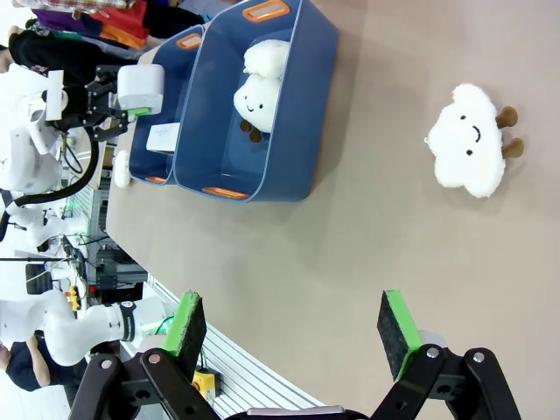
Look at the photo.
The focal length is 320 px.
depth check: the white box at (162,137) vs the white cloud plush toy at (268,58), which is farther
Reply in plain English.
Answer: Out of the white box at (162,137) and the white cloud plush toy at (268,58), the one further from the camera is the white box.
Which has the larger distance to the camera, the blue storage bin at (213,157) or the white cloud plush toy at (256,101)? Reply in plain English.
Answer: Of the blue storage bin at (213,157) and the white cloud plush toy at (256,101), the more remote from the camera is the blue storage bin.
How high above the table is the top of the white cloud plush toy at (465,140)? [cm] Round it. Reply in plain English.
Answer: The top of the white cloud plush toy at (465,140) is 4 centimeters above the table.
